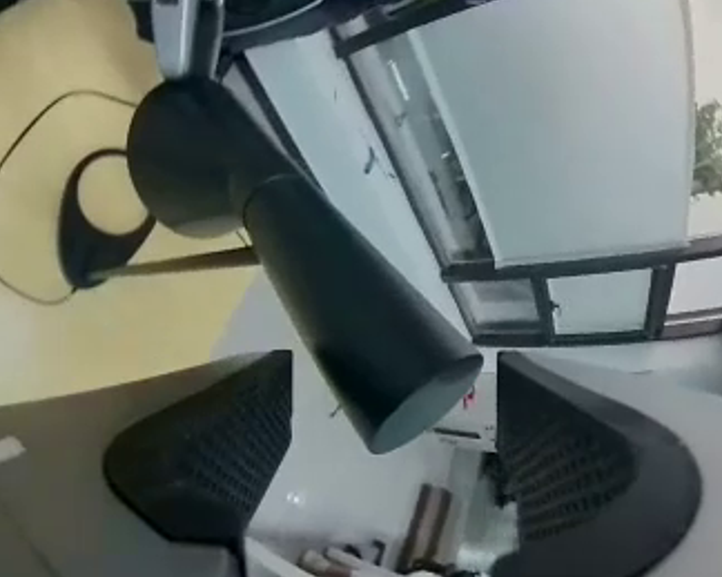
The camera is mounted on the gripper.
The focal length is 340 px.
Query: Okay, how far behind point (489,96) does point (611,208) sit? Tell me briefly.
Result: 0.21 meters, approximately.
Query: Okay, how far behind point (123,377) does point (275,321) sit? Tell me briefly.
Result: 1.31 meters, approximately.
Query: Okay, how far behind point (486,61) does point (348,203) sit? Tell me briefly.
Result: 0.60 meters, approximately.
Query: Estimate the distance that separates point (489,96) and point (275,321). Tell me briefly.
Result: Straight line: 1.56 meters.
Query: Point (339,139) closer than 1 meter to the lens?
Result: no
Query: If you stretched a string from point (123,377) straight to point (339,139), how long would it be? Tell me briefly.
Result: About 1.37 meters apart.
